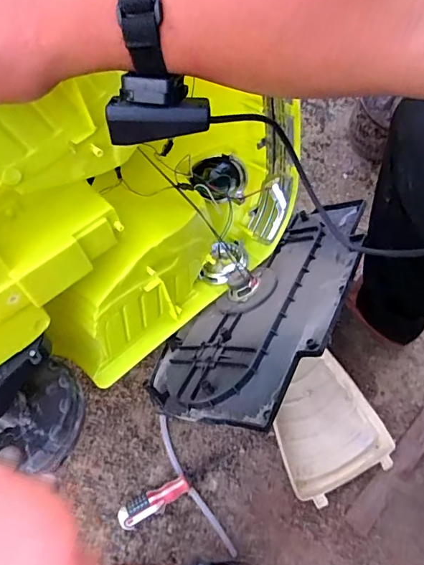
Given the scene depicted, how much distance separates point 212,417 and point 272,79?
38.8 centimetres

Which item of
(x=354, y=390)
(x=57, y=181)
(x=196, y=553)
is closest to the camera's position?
(x=57, y=181)

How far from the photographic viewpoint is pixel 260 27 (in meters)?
0.228

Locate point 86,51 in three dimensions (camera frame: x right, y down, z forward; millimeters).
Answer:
(-79, -145, 269)

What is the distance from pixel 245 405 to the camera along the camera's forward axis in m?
0.535

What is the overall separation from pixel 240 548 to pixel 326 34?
0.697 metres

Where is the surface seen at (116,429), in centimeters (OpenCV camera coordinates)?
(-15.4, 23.4, 71.3)

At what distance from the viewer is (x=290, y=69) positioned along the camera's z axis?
0.242 metres

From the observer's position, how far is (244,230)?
74.2cm

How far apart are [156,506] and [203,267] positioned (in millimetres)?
362

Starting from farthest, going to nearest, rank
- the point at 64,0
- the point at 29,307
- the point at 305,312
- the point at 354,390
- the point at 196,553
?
the point at 354,390
the point at 196,553
the point at 305,312
the point at 29,307
the point at 64,0

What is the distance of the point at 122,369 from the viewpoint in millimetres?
635

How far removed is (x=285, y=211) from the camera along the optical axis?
0.688m

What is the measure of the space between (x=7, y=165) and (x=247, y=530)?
62.0 cm

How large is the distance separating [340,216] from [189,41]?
21.87 inches

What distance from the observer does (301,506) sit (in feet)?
2.345

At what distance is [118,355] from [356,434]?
0.409m

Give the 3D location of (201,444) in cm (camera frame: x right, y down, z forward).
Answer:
(-1.8, 26.3, 72.6)

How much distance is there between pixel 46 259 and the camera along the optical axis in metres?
0.449

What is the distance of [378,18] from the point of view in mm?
208

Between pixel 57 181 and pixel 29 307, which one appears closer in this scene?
pixel 57 181

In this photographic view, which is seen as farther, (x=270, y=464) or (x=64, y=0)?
(x=270, y=464)

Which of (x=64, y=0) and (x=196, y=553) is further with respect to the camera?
(x=196, y=553)
